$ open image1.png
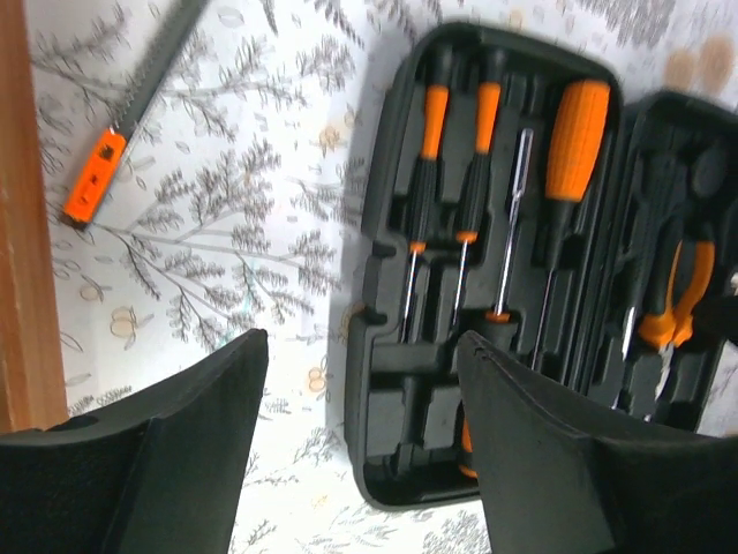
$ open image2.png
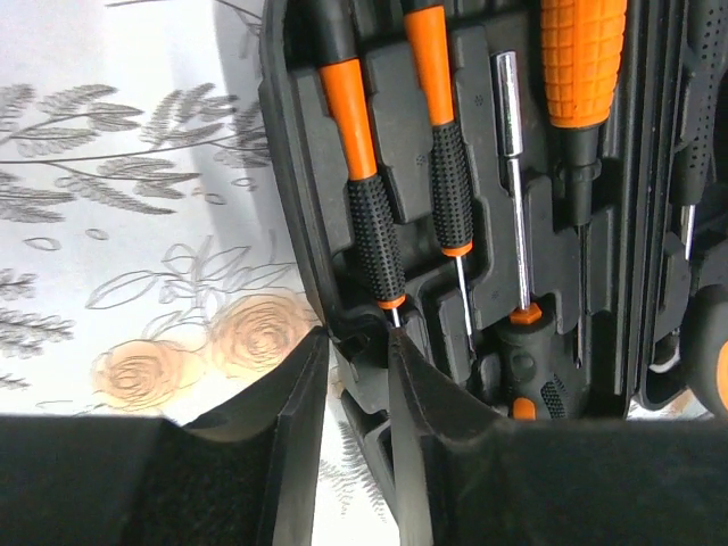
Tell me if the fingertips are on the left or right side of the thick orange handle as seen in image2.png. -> left
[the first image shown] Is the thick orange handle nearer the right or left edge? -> left
